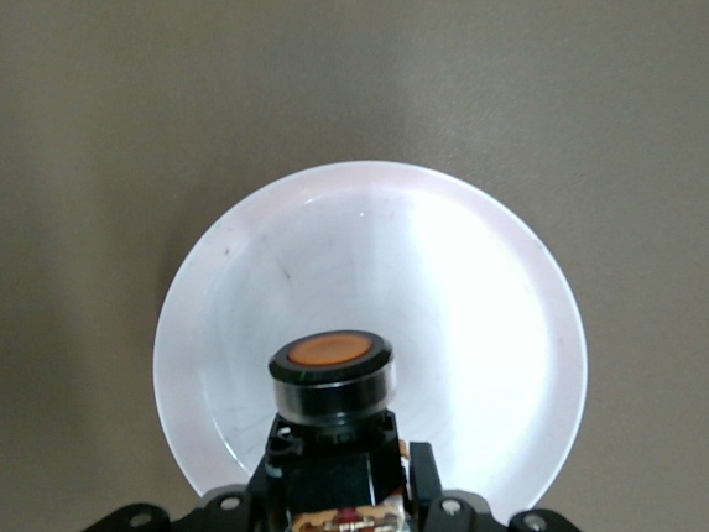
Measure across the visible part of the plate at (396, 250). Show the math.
True span: about 18.3 cm
Opposite edges: (159, 316), (586, 354)
Span in the image = sqrt((586 - 159)^2 + (354 - 316)^2) = 429 px
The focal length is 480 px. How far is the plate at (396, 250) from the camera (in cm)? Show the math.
Distance = focal length * true span / span in the image = 480 * 18.3 / 429 = 20.5 cm
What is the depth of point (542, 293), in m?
0.21
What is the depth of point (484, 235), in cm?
20.4
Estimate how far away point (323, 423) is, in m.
0.13
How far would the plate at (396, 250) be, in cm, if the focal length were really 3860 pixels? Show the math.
Distance = focal length * true span / span in the image = 3860 * 18.3 / 429 = 164.7 cm
